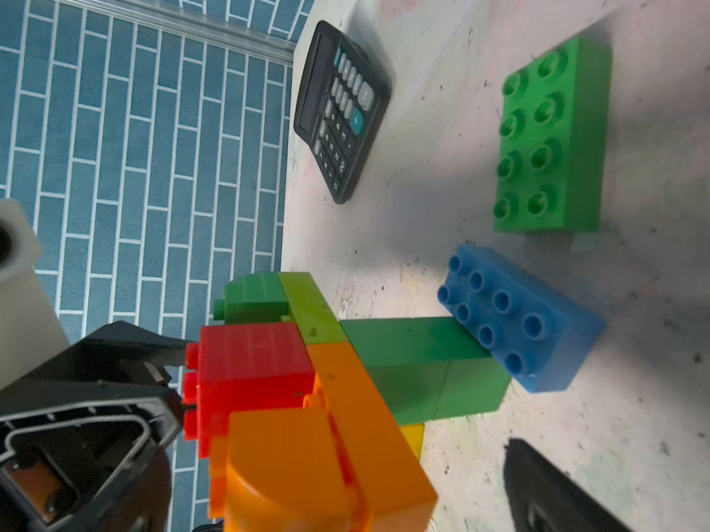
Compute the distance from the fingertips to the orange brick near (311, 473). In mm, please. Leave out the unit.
13
